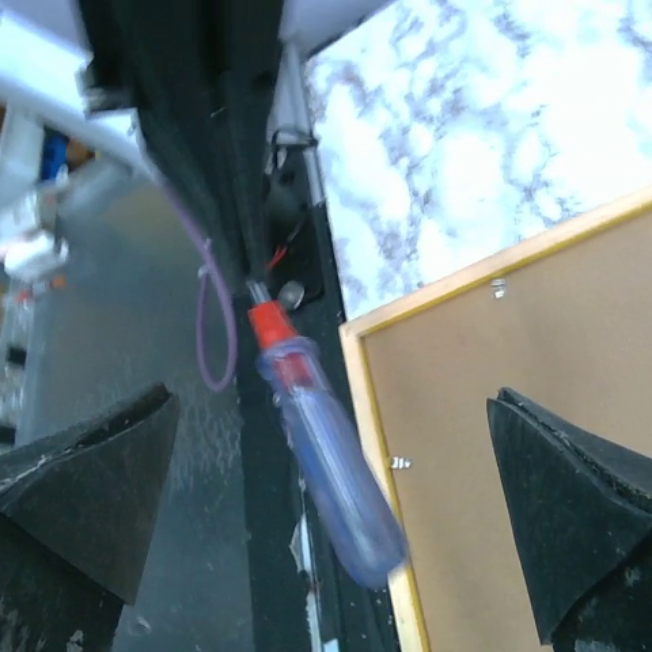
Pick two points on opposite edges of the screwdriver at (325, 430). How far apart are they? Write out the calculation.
Physical size ≈ 2.0 cm
Edge pixels: (290, 447), (350, 420)
Size in pixels = √((350 - 290)² + (447 - 420)²) = 66 px
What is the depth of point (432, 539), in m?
0.364
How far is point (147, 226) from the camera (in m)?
0.709
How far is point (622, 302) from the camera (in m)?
0.352
